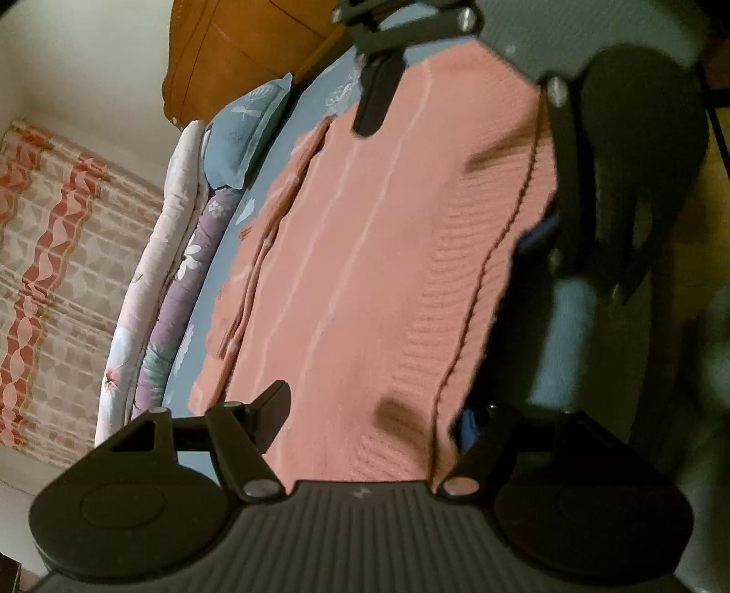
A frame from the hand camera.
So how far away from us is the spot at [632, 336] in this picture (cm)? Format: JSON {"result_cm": 9.9}
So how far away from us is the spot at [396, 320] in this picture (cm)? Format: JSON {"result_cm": 19.5}
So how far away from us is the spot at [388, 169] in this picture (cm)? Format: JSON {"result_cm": 27.2}
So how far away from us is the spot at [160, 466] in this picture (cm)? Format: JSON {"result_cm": 6.1}
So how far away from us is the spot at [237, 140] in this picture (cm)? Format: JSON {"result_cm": 88.6}
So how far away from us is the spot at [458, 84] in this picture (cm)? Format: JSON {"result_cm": 23.9}
